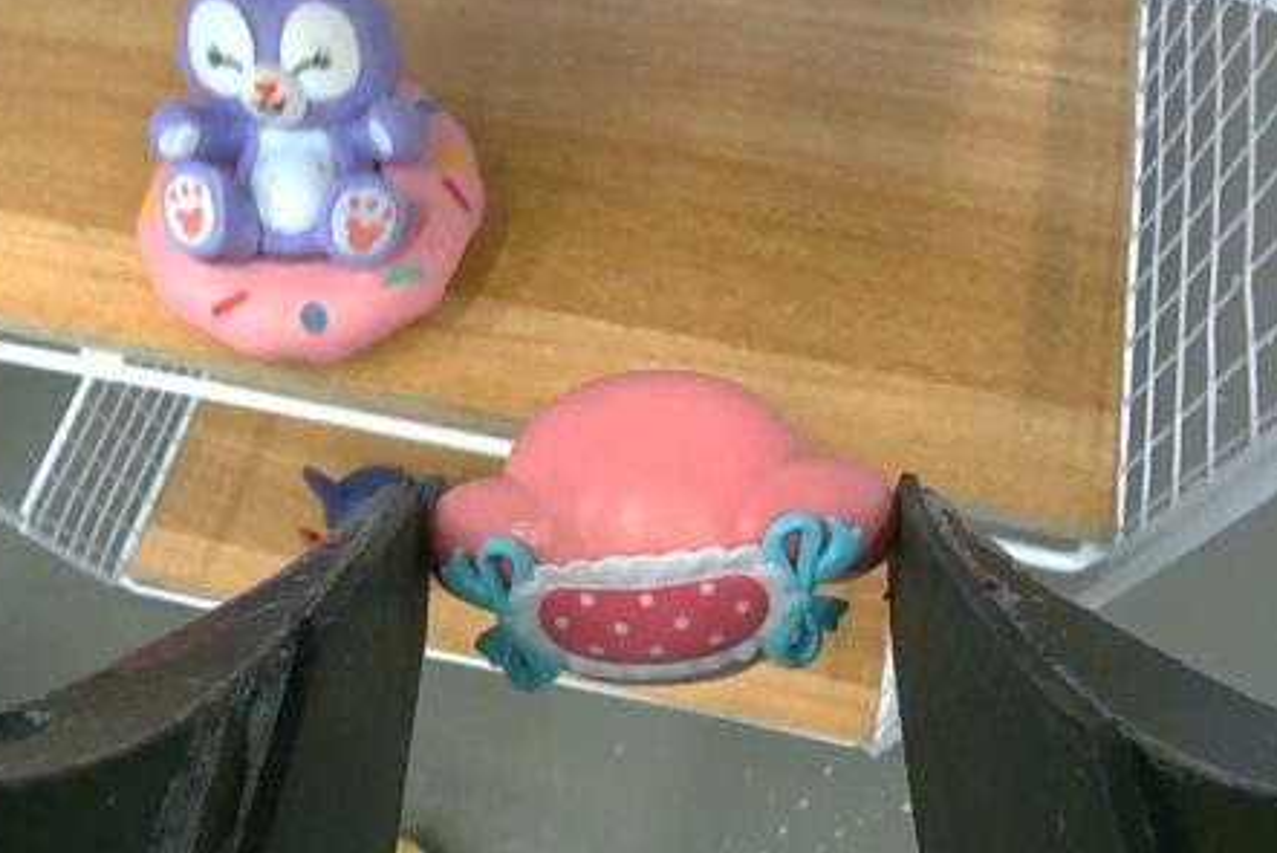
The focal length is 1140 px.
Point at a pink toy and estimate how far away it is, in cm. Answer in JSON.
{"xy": [654, 542], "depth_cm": 13.0}
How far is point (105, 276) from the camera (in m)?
0.22
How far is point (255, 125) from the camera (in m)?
0.20
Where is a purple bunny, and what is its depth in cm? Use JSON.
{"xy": [287, 50], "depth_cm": 18.8}
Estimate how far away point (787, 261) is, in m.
0.22
